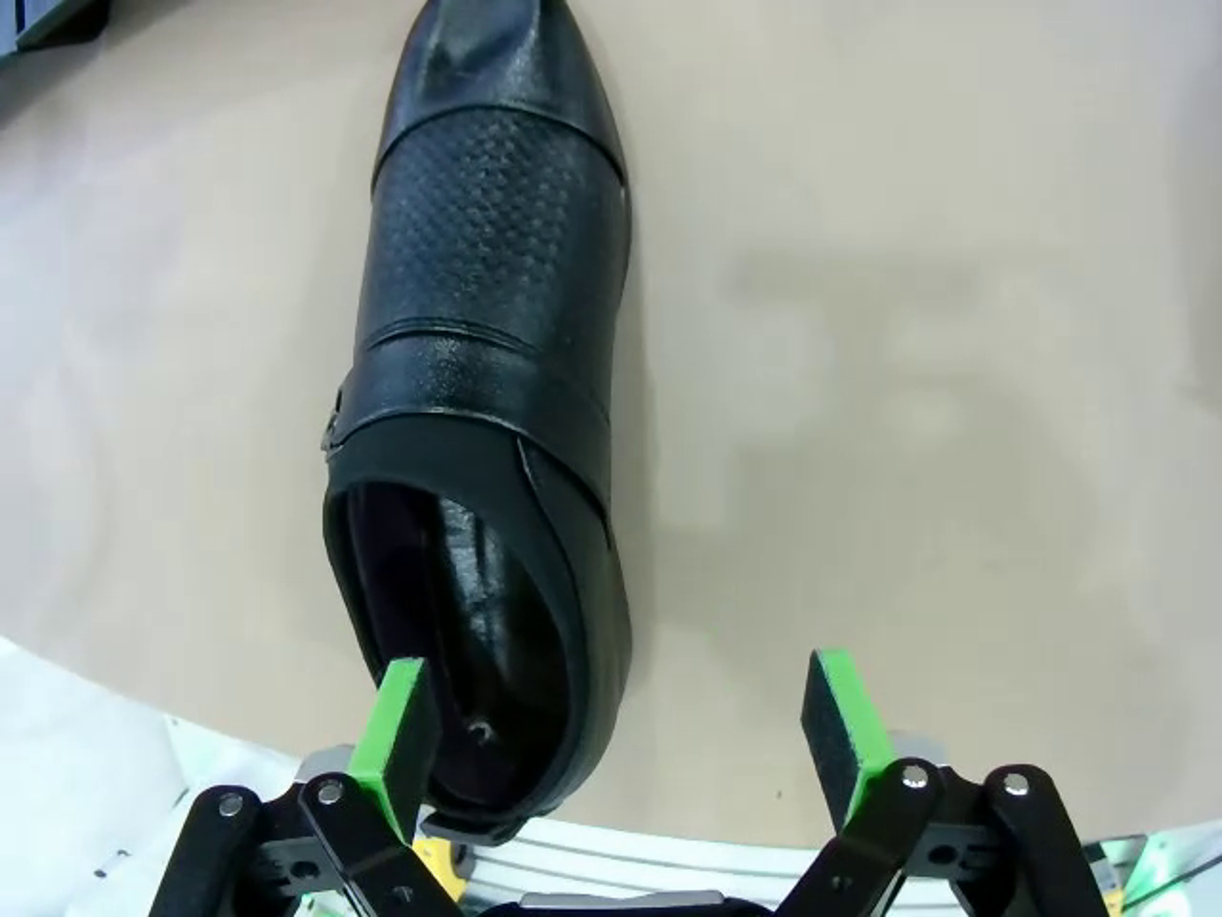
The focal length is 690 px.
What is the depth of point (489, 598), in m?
0.18
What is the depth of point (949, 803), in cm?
8.6
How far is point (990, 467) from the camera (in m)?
0.21
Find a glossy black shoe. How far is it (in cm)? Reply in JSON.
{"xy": [468, 434], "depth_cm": 15.7}
